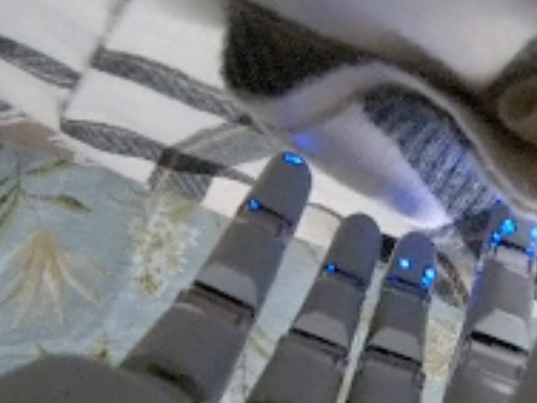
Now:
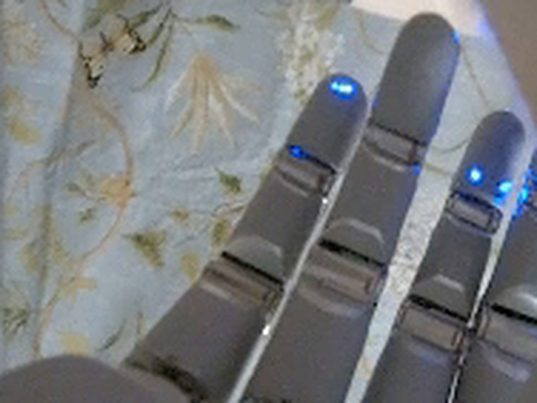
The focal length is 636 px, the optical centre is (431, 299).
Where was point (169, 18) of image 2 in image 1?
[15, 192]
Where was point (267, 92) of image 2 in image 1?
[109, 274]
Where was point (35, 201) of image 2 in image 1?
out of view
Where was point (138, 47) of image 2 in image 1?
out of view
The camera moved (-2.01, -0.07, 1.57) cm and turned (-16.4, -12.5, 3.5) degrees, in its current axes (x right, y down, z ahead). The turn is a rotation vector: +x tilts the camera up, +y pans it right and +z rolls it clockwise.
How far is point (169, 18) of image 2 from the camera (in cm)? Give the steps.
Match in image 1: (15, 192)
Lens distortion: small, but non-square pixels can throw off triangulation
Depth by eye ≈ 69.0 cm
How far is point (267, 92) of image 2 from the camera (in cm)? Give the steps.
Match in image 1: (109, 274)
Lens distortion: small, but non-square pixels can throw off triangulation
Depth by eye ≈ 69.9 cm
